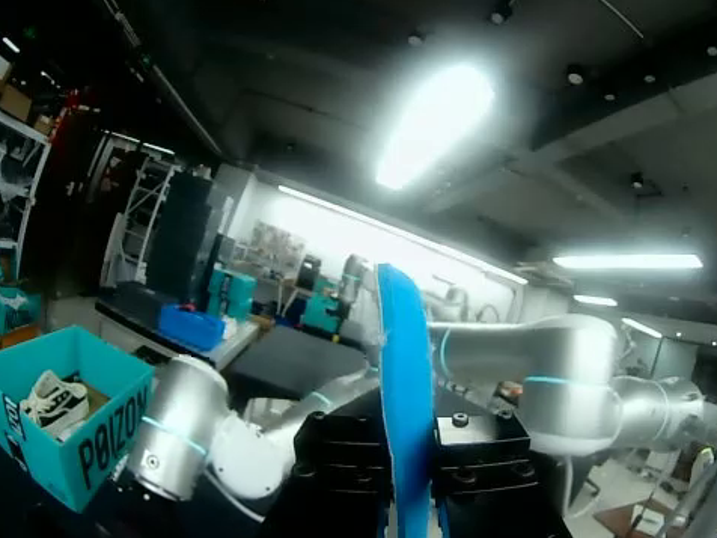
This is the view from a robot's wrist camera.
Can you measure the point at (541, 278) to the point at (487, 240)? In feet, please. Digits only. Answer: 5.2
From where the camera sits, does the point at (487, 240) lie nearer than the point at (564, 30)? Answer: Nope
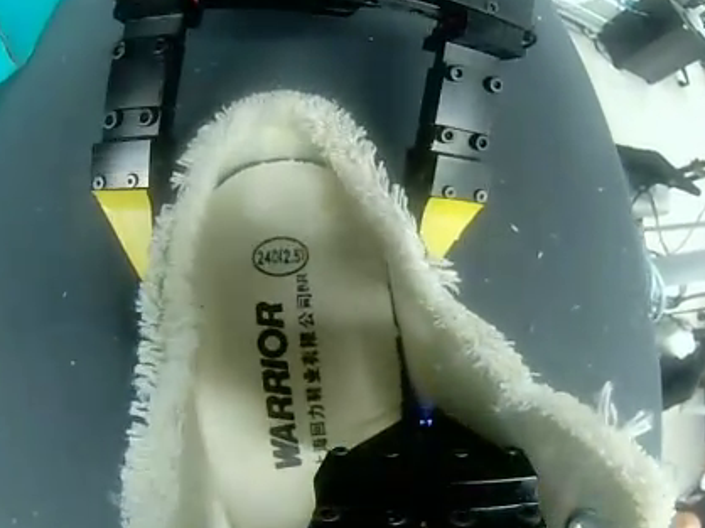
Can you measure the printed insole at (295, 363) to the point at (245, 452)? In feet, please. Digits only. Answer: 0.1
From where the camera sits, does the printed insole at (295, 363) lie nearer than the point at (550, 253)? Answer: Yep
